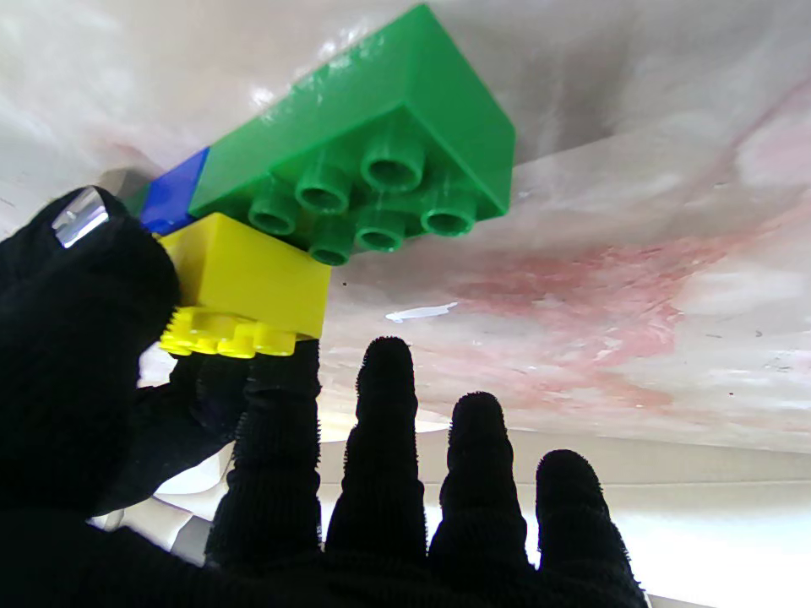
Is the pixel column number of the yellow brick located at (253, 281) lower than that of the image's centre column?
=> Yes
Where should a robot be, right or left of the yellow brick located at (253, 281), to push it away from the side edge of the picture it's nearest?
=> Left
